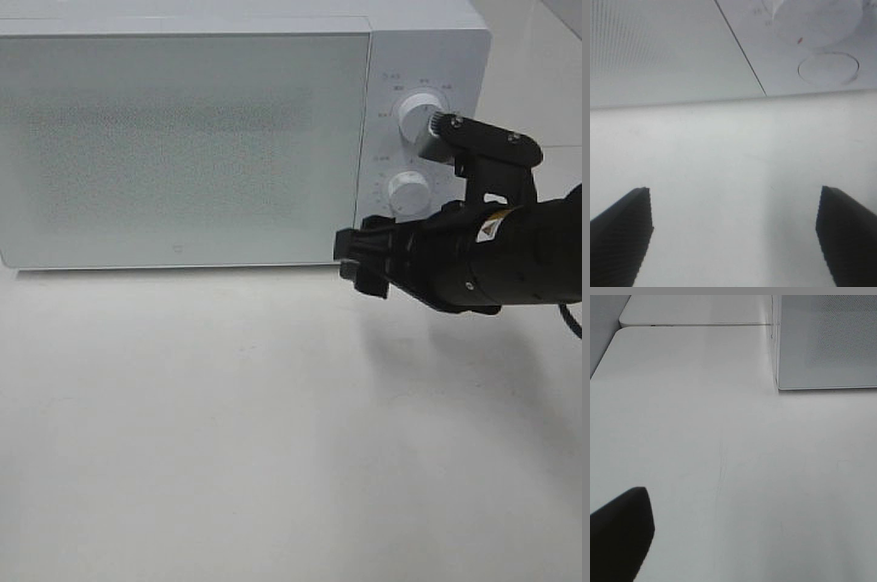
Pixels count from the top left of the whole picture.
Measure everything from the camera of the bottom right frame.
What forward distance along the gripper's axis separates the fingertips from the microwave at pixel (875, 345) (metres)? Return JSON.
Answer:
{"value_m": 0.393}
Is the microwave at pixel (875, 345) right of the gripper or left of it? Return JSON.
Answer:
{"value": "right"}
